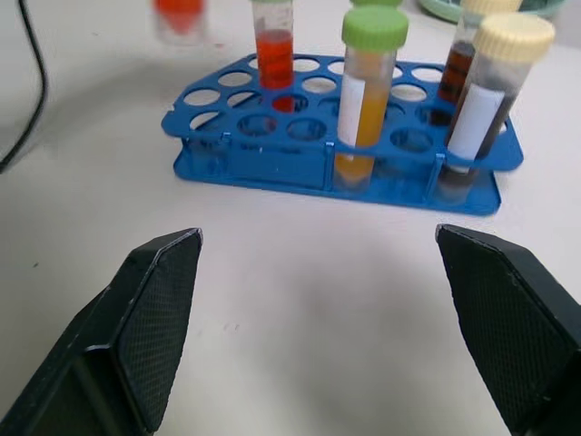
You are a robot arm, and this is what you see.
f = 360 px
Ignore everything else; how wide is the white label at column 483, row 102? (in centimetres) 1.8 centimetres
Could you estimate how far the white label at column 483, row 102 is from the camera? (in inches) 7.6 inches
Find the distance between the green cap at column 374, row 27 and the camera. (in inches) 6.9 inches
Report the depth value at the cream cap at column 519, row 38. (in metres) 0.169 metres
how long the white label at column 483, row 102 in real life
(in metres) 0.042 metres
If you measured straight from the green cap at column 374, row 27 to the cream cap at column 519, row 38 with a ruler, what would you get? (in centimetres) 6.8 centimetres
